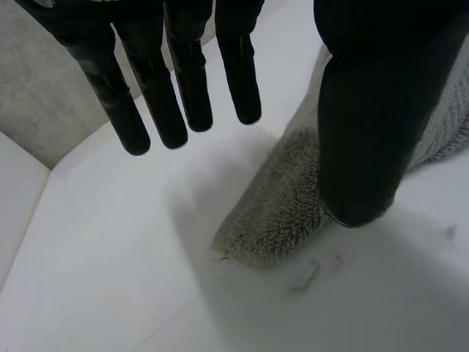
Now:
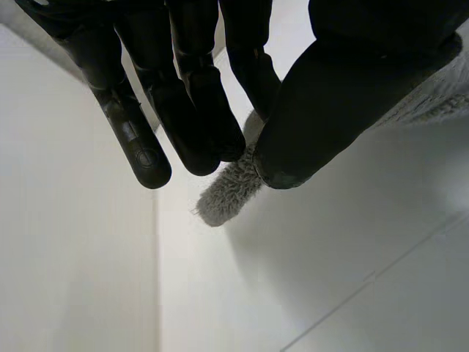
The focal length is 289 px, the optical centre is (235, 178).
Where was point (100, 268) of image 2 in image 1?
out of view
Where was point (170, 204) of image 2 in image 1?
[31, 251]
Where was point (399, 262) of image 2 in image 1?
[160, 333]
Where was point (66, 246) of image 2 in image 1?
out of view
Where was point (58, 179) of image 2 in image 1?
out of view
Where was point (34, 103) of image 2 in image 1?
out of view
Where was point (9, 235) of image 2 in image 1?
out of view
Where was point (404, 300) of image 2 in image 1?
out of view
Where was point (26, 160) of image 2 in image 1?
out of view
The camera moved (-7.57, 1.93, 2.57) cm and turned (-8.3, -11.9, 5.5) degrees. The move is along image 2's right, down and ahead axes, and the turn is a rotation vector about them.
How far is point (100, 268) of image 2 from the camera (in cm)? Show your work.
In image 1: out of view, so can't triangulate
Estimated depth ≈ 28.1 cm
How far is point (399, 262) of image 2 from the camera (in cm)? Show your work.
In image 1: (160, 333)
Lens distortion: small
Corrected for the turn = (160, 333) rotated by (8.3, 11.9, -5.5) degrees = (236, 283)
Disparity in x = 236 - 399 = -163 px
Pixels from centre = 236 - 235 = 1 px
Depth = (focal length × move right - pixels from centre × move ahead) / disparity = (289 × (-7.57) - 1 × 2.57) / (-163) = (-2187.73 - 2.57) / (-163) = -2190.3 / (-163) = 13.4 cm
